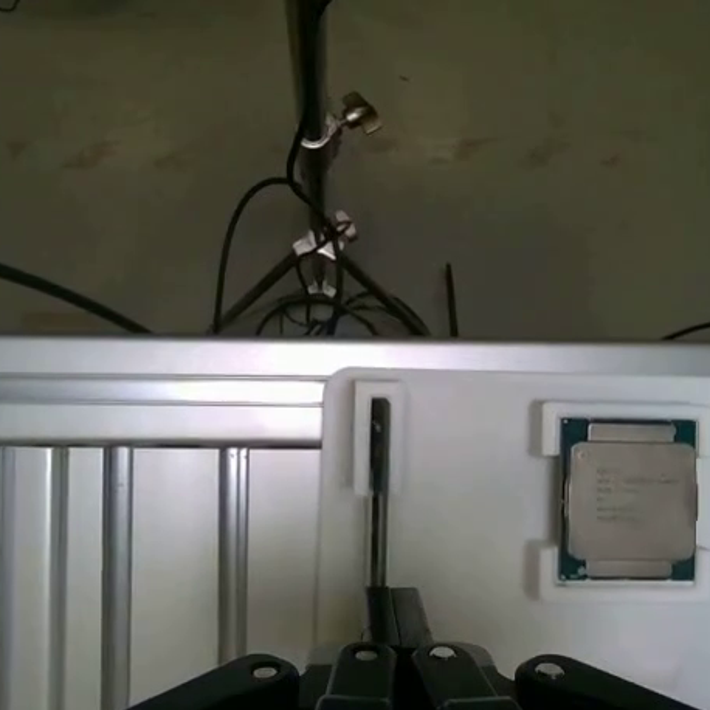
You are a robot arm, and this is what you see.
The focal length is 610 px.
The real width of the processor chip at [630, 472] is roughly 4 cm.
